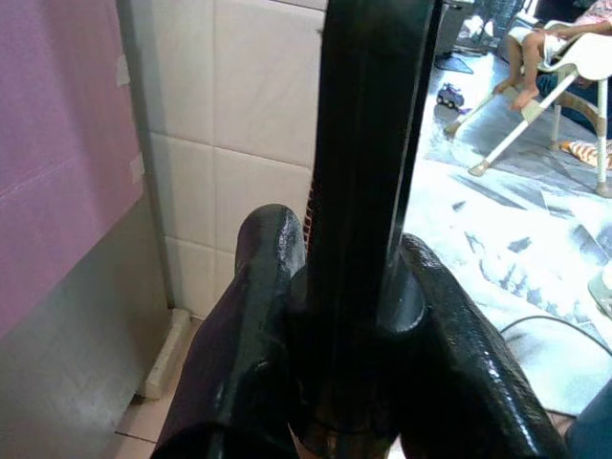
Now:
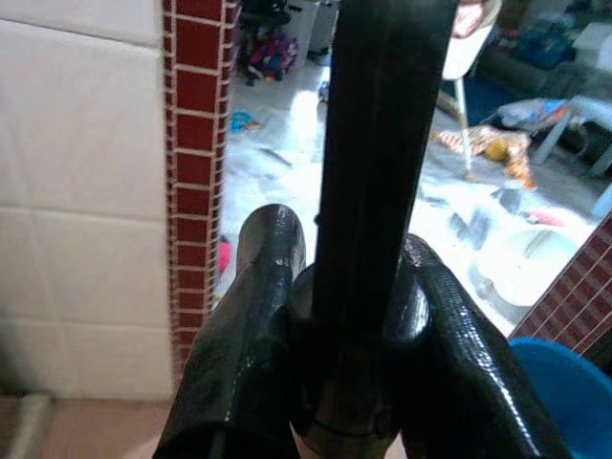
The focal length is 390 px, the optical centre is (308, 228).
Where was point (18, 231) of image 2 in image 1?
[201, 165]
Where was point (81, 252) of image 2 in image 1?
[242, 188]
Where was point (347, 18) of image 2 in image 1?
on the gripper
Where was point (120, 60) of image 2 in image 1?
[308, 24]
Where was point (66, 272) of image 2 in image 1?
[227, 204]
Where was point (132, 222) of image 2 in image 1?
[287, 165]
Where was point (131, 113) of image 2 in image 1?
[307, 69]
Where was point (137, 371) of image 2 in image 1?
hidden
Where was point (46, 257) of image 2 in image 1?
[215, 189]
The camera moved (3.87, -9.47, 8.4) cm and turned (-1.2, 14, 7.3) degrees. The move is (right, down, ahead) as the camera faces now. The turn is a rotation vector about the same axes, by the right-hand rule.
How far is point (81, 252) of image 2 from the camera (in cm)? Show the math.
Match in image 1: (242, 188)
Lens distortion: small
With the camera's turn undone = (242, 188) rotated by (1.2, -14, -7.3) degrees = (132, 192)
Disparity in y = 192 − 252 = -60 px
Pixels from centre = 192 − 228 = -36 px
Depth = (focal length × move down − pixels from centre × move ahead) ÷ disparity = (390 × (-9.47) − (-36) × 8.4) ÷ (-60) = (-3693.3 − (-302.4)) ÷ (-60) = -3390.9 ÷ (-60) = 56.5 cm
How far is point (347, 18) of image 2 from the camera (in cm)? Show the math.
Match in image 1: it moves with the camera, so can't triangulate
Depth by eye ≈ 5.3 cm
